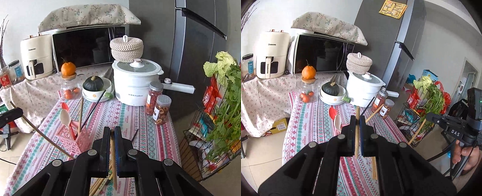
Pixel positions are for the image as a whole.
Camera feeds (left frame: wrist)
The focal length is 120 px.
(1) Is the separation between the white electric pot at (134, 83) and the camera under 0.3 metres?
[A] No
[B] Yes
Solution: [A] No
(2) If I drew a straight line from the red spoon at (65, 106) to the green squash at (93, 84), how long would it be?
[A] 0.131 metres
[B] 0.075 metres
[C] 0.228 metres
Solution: [C] 0.228 metres
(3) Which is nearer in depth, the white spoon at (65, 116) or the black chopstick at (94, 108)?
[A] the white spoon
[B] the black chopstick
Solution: [A] the white spoon
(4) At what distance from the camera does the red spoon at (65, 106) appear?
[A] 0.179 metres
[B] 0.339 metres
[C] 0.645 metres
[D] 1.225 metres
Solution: [B] 0.339 metres
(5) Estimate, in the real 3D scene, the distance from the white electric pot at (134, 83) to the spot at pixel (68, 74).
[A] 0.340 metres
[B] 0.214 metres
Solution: [A] 0.340 metres
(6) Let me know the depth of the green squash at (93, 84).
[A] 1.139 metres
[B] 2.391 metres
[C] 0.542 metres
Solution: [C] 0.542 metres
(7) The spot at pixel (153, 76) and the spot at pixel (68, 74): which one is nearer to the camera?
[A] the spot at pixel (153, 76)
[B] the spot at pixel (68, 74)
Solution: [A] the spot at pixel (153, 76)
